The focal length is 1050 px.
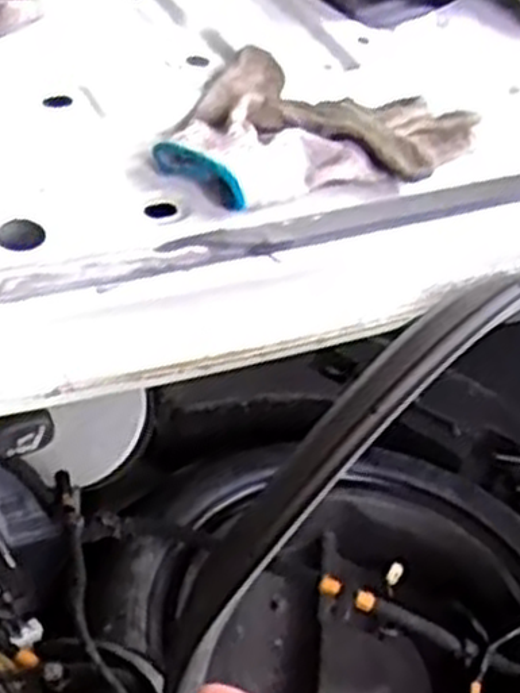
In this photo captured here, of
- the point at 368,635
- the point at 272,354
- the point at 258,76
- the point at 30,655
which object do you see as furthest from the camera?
the point at 368,635

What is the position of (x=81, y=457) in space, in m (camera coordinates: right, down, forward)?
(-0.199, 0.124, 1.163)

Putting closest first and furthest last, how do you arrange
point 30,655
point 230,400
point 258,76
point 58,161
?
point 58,161 → point 258,76 → point 30,655 → point 230,400

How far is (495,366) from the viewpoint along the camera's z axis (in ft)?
4.448

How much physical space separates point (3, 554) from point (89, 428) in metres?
0.170

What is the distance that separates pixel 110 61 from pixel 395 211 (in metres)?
0.203

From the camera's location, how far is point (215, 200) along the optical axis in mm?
554

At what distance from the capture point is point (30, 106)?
591 millimetres

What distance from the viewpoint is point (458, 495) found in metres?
1.209

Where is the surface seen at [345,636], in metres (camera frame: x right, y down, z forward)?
(0.091, 0.309, 1.093)

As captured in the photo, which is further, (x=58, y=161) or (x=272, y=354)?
(x=58, y=161)

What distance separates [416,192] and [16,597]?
2.284 ft

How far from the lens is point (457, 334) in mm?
537

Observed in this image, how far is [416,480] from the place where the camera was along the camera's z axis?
3.998 feet

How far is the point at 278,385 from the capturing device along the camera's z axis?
1.283m

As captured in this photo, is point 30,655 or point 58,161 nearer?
point 58,161

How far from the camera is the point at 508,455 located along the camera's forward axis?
1300 millimetres

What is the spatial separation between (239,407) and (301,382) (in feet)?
0.270

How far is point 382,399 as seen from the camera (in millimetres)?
517

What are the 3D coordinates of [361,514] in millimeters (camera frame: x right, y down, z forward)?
(115, 191, 1183)

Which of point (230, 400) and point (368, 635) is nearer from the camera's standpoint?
point (368, 635)

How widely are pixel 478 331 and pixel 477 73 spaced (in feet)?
0.828

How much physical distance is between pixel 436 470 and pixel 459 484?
32 mm
